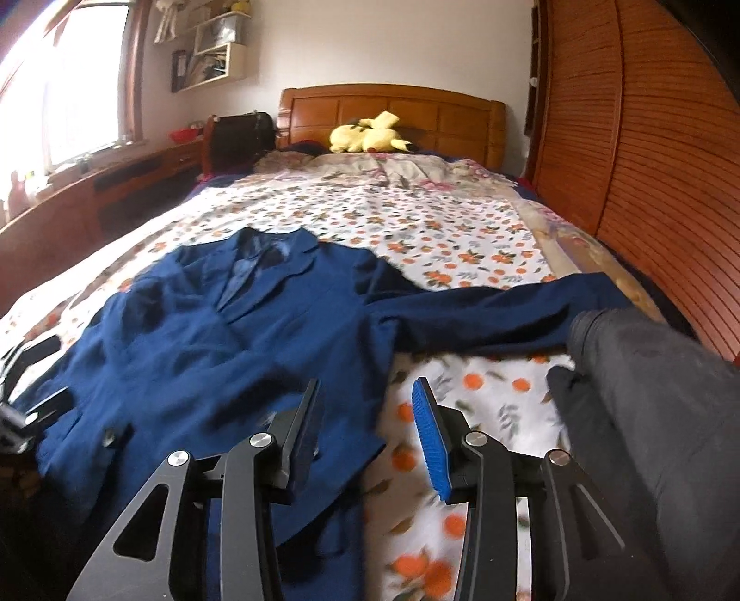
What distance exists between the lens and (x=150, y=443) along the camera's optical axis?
6.41 inches

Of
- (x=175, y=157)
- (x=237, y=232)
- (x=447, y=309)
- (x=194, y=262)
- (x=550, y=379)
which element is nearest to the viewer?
(x=550, y=379)

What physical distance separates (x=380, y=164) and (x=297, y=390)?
1339 mm

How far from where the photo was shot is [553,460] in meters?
0.056

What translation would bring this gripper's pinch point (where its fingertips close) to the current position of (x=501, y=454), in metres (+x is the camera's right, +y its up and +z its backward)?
(0.034, -0.001, 0.066)

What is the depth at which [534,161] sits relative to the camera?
1.171 meters

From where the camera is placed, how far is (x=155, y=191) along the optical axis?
3.761 ft

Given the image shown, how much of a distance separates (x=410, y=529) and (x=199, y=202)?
1158mm

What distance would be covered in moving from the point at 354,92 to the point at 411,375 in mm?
1870

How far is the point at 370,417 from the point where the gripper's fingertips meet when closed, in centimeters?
10.7

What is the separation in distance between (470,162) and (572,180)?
2.163ft

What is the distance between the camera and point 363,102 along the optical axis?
4.693ft

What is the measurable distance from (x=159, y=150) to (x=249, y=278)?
1.525 meters

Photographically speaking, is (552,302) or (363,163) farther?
(363,163)

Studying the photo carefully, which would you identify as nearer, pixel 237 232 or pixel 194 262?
pixel 194 262

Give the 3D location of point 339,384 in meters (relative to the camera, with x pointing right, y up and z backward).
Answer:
(-0.028, -0.062, -0.248)

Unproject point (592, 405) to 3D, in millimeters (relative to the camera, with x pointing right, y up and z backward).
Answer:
(193, -79, -182)

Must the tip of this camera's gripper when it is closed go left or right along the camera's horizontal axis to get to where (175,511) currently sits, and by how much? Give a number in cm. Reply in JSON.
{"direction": "left", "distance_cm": 4.5}

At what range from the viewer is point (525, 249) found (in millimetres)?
511

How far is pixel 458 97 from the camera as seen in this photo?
4.380 ft

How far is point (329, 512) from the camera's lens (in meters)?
0.145

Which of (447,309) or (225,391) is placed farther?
(447,309)

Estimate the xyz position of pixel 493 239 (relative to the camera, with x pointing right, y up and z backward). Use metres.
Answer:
(0.277, 0.170, -0.585)

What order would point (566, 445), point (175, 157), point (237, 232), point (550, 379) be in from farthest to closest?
point (175, 157) > point (237, 232) > point (550, 379) > point (566, 445)

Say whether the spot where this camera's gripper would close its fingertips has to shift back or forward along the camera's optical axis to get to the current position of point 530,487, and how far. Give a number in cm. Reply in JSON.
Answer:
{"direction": "back", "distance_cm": 7.5}

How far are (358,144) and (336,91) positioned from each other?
51.1 centimetres

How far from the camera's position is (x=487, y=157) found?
1.480 metres
